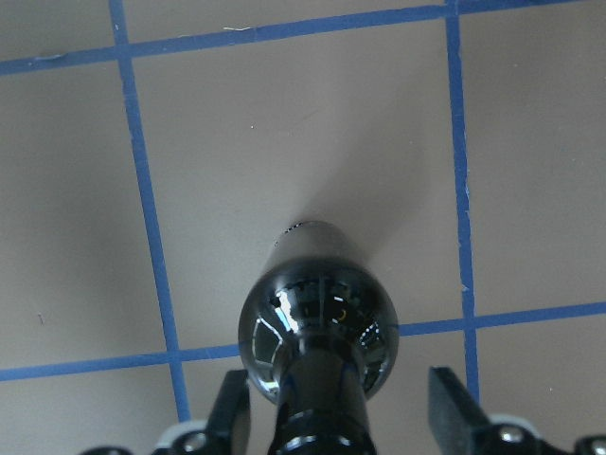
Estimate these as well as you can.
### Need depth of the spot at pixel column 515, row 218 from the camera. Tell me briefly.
That's 33.9 cm.

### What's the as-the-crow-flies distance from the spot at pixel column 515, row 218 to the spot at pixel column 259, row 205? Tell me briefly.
My estimate is 19.9 cm.

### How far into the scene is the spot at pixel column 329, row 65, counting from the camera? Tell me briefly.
Depth: 32.2 cm.

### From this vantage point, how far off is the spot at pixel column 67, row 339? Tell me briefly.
I'd estimate 35.6 cm.

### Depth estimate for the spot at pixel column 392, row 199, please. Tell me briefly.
It's about 33.7 cm away.

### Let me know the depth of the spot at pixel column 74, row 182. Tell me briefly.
Approximately 33.6 cm.

